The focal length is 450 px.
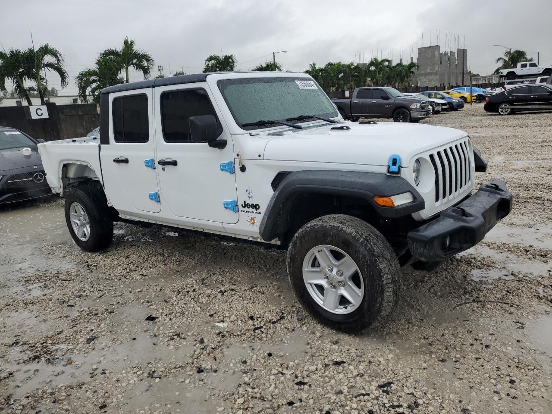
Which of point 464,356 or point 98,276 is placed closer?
point 464,356

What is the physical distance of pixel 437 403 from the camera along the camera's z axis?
8.51 ft

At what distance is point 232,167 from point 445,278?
2.25 meters

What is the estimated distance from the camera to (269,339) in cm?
341

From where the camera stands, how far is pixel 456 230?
2.99 m

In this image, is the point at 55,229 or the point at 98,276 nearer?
the point at 98,276

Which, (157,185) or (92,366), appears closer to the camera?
(92,366)

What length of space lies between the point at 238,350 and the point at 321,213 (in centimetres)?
127

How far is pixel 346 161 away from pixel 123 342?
219 cm

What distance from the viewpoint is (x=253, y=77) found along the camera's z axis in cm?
423

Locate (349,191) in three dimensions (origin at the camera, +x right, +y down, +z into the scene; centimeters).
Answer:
(50, -10, 303)

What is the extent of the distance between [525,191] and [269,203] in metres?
5.29

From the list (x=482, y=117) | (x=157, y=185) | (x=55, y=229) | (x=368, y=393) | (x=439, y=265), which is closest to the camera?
(x=368, y=393)

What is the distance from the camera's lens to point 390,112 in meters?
19.1

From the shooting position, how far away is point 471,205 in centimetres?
336

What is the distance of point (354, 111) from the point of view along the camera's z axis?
1959cm

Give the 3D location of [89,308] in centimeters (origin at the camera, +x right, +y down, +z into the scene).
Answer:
(-172, 93, 415)

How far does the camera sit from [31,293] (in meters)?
4.62

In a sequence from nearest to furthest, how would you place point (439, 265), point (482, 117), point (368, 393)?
point (368, 393) → point (439, 265) → point (482, 117)

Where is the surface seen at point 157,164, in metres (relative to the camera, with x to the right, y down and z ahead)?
(-1.14, -0.41, 4.36)

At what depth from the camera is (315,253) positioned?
3332mm

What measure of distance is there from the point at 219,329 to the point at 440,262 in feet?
5.90

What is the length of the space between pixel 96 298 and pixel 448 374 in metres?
3.20
